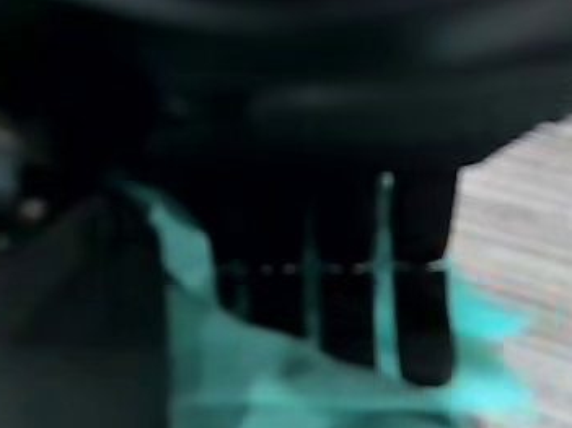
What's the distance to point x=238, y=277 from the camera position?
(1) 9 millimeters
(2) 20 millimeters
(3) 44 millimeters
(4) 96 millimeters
(4) 96 millimeters
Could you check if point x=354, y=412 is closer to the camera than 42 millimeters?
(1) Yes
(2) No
(2) No
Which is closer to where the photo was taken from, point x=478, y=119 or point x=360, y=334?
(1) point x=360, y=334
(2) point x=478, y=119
(2) point x=478, y=119
